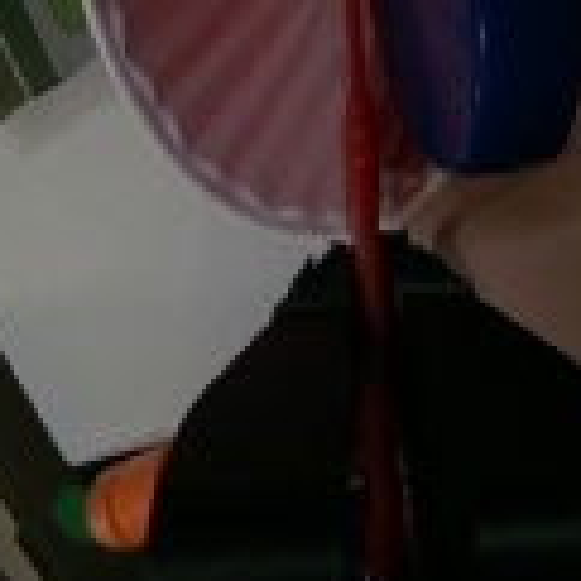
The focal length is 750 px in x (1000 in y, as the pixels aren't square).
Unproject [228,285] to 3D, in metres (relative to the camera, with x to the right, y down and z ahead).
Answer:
(-0.029, -0.002, 0.362)

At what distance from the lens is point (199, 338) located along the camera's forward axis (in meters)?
0.387

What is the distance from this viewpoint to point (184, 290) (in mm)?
377

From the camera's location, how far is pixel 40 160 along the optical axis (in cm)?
38.7

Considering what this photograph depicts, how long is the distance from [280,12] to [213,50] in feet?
0.074

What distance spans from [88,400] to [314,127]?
28.5 cm

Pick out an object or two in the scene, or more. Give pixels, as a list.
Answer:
- red toy knife [352, 36]
- blue toy knife [482, 36]

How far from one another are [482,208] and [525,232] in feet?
0.057

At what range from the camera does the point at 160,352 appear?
0.406m

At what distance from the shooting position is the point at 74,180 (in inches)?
15.03

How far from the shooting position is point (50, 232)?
1.344 ft

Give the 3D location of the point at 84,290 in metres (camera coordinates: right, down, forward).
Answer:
(-0.112, -0.001, 0.417)

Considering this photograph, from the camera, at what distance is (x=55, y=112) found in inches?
14.46

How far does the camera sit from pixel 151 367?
0.415 m
